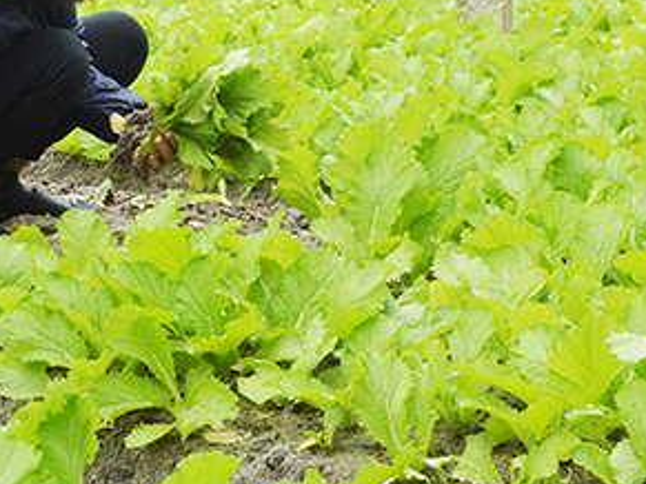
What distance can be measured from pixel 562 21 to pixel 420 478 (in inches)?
202

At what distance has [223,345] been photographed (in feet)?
7.43

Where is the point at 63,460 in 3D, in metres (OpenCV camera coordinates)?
(-0.27, 0.23, 1.48)

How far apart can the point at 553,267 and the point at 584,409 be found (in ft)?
2.01

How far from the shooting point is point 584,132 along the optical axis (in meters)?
3.59

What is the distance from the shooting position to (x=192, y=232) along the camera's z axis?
2.79 m

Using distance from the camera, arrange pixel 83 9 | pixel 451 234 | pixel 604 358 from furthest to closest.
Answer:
pixel 83 9 > pixel 451 234 > pixel 604 358

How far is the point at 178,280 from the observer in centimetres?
232

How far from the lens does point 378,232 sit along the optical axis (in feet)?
9.21

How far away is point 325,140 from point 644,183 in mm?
1137

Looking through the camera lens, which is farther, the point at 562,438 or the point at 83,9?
the point at 83,9

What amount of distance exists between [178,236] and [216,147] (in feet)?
5.99

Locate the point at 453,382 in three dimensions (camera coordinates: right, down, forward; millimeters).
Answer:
(191, 205, 2071)

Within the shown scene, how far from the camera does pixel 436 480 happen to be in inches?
79.8

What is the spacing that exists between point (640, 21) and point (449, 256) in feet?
14.6

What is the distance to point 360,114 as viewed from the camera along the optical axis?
381 centimetres

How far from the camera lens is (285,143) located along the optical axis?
402 cm

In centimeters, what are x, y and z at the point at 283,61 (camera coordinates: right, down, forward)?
(-14, -64, 500)

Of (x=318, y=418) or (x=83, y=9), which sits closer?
(x=318, y=418)

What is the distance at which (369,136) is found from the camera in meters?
2.91

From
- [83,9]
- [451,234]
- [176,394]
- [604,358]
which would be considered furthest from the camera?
[83,9]

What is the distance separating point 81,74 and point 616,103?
146cm
